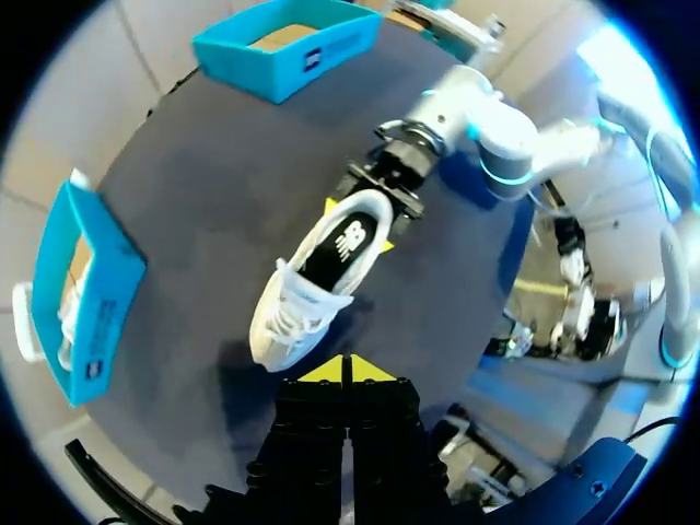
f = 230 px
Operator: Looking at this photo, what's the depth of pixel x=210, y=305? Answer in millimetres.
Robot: approximately 329 millimeters
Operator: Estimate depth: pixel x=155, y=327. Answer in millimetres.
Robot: approximately 304 millimeters
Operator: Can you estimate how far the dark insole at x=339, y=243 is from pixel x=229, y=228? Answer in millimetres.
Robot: approximately 189 millimeters
